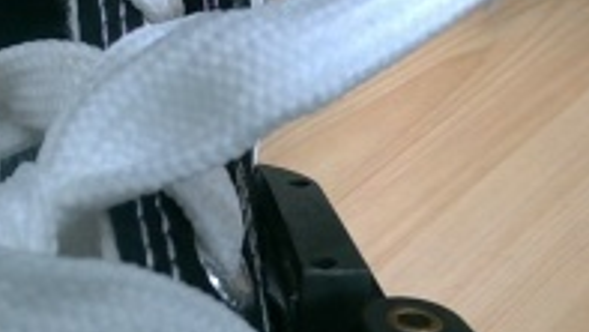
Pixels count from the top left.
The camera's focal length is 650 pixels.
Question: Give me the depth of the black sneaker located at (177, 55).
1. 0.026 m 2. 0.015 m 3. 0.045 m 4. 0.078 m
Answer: 4

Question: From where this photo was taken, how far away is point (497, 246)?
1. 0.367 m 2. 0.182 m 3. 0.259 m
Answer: 3

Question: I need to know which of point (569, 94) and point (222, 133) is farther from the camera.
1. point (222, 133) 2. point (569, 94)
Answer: 2

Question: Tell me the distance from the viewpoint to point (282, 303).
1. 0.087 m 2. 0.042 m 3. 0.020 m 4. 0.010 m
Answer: 1

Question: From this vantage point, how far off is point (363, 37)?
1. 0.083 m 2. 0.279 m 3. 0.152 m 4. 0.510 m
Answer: 1

